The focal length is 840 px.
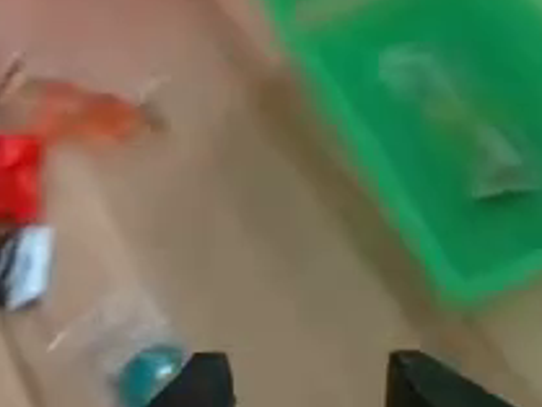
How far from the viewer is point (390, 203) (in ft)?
0.766

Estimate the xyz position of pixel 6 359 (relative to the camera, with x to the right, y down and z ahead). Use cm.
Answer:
(-9.1, 5.3, 28.5)

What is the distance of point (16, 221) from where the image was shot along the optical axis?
12.09 inches

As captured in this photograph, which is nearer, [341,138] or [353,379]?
[353,379]

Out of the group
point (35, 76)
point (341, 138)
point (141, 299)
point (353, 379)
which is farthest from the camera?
point (35, 76)

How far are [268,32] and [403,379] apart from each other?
0.259 meters

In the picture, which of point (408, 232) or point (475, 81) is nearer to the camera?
point (408, 232)

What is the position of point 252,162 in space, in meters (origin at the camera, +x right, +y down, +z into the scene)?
(-0.007, -0.015, 0.312)

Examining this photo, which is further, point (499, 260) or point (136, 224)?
point (136, 224)

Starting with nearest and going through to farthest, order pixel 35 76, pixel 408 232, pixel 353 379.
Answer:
pixel 408 232 < pixel 353 379 < pixel 35 76

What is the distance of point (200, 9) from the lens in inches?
13.78

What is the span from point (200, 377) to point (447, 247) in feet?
0.648

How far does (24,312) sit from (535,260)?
0.173 metres

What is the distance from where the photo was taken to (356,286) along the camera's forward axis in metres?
0.284

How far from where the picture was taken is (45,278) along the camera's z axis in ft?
0.976

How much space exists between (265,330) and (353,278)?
0.034 meters

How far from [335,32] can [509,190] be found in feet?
0.300

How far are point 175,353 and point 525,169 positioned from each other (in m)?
0.131

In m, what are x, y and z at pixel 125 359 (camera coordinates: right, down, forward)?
(-0.049, 0.052, 0.280)

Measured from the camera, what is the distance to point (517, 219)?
0.932ft

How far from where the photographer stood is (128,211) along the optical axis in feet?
1.010

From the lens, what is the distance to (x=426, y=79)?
12.01 inches

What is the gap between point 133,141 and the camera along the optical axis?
0.322 m
